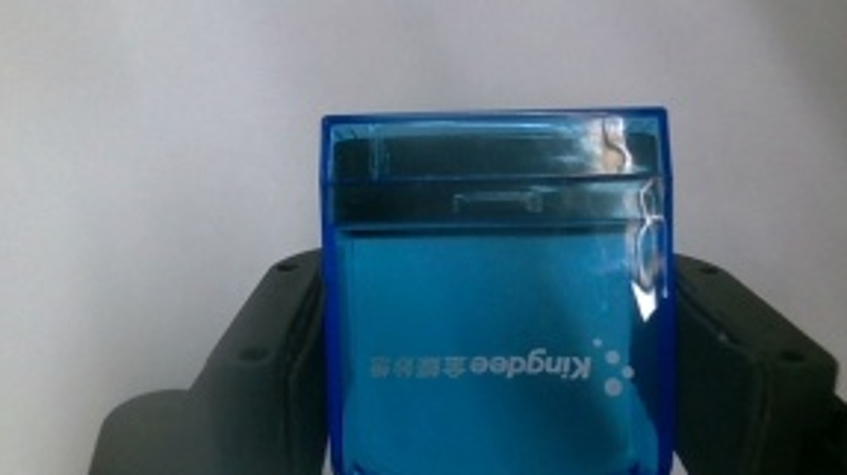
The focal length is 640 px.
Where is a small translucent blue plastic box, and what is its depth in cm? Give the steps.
Location: (494, 349)
Opposite edges: (327, 325), (675, 316)
Size in the image = √((675 - 327)² + (325 - 316)²) = 348 px
True size ≈ 4.5 cm
Distance from the camera = focal length · true size / size in the image = 640 · 4.5 / 348 = 8.3 cm
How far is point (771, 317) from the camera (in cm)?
7.9
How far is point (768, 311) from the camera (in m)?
0.081
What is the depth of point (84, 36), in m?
0.176
